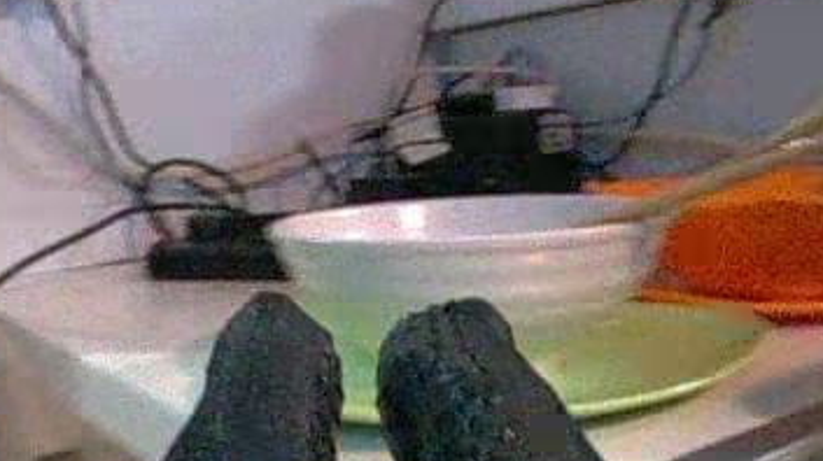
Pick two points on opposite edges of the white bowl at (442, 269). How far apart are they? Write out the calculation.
Actual size ≈ 13.3 cm
Endpoints: (294, 278), (655, 258)
Apparent size = √((655 − 294)² + (278 − 258)²) = 362 px
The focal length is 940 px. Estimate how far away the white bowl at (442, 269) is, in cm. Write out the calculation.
Distance = focal length × actual size ÷ apparent size = 940 × 13.3 ÷ 362 = 34.5 cm
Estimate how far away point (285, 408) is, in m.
0.080
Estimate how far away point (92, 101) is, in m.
0.822
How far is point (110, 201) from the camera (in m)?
0.841
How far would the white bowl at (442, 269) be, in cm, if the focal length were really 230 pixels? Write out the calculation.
Distance = focal length × actual size ÷ apparent size = 230 × 13.3 ÷ 362 = 8.5 cm
